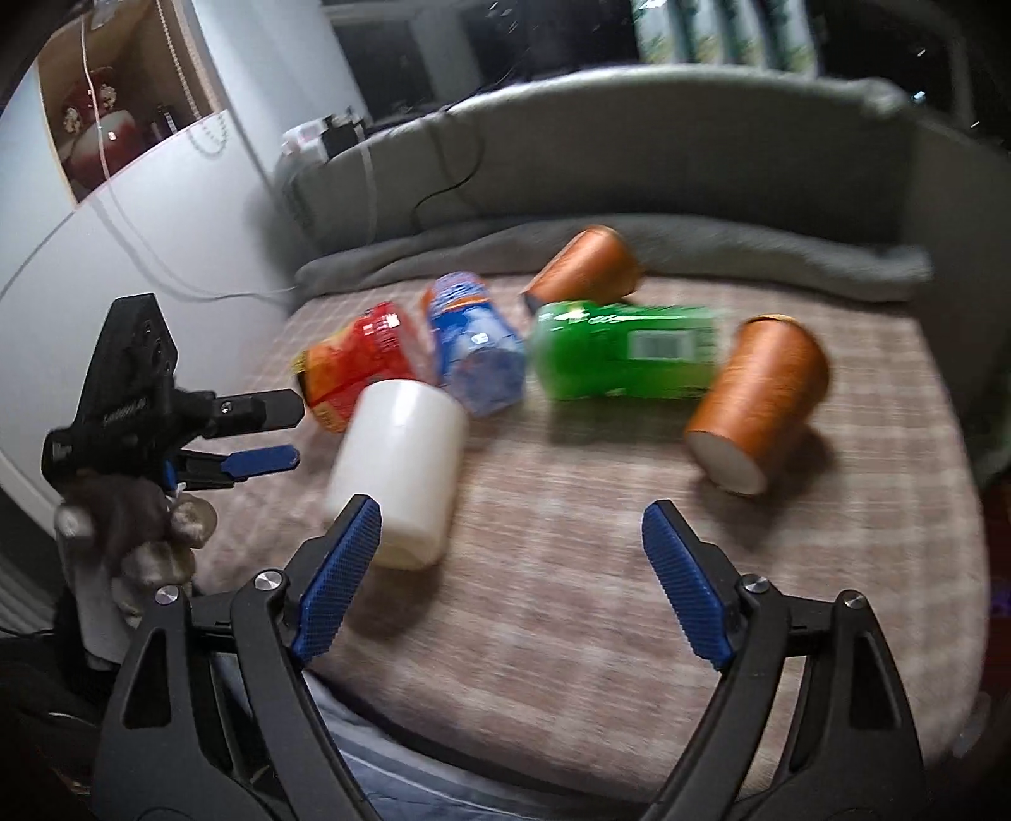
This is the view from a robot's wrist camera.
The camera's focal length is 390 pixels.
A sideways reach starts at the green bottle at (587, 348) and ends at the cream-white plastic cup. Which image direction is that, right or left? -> left
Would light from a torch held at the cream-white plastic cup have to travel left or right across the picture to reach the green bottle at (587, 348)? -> right
